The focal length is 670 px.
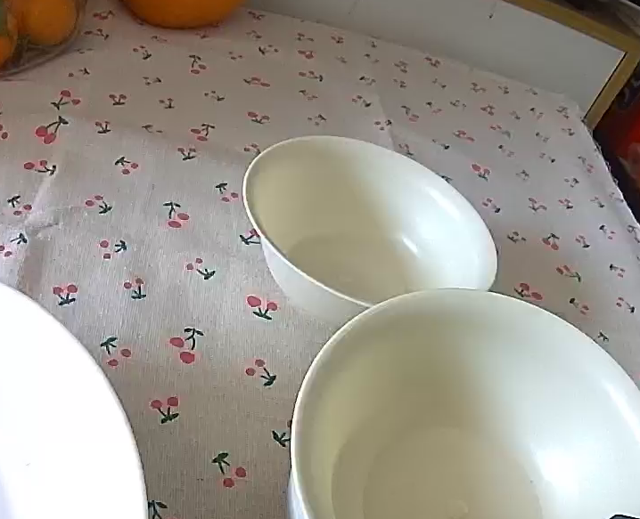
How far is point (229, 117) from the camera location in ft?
1.280

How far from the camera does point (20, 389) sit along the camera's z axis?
0.184 m

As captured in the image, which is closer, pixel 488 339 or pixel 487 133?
pixel 488 339

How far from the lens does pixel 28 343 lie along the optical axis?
186mm

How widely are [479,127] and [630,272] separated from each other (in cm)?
16.0

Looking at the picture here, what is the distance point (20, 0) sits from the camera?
0.350 metres

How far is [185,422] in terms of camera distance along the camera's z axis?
23.4 cm

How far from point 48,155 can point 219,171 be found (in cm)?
9.0

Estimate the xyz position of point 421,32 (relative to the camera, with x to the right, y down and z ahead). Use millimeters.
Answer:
(85, -207, 566)

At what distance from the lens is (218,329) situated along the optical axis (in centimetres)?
27.0

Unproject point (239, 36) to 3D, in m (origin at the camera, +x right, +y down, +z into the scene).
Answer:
(-0.060, -0.168, 0.473)

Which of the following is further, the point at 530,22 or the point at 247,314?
the point at 530,22

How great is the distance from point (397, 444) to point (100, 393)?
0.282 ft

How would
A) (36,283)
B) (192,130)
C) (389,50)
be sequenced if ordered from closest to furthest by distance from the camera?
(36,283), (192,130), (389,50)

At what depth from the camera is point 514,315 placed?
194 mm

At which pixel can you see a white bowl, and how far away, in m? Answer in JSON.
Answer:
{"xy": [488, 444], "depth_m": 0.194}

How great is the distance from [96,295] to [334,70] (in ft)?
0.911

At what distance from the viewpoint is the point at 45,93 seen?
353 mm
